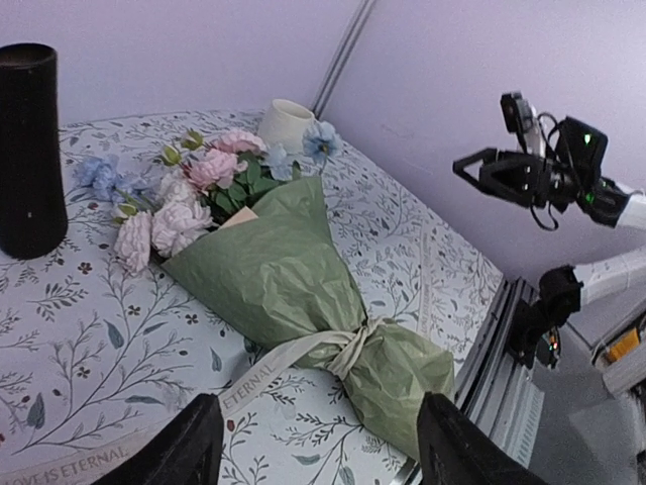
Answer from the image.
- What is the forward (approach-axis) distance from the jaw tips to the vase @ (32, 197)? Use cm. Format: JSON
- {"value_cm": 17.8}
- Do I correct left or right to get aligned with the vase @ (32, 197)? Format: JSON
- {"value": "left"}
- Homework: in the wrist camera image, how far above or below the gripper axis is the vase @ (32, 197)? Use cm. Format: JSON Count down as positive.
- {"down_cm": -1.5}
